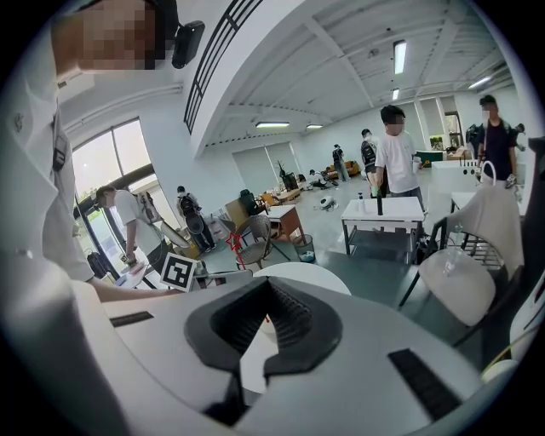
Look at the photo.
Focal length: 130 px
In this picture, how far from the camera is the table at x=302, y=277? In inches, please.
The camera is 19.9 in from the table at x=302, y=277.
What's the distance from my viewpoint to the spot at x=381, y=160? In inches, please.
42.3 in or so.
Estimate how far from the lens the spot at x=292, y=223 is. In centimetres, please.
Roughly 202.7 cm.
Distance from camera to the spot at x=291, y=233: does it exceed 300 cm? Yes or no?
no
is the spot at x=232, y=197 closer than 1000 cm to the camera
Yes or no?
yes
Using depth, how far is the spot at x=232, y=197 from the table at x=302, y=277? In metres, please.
They're about 4.227 m apart.
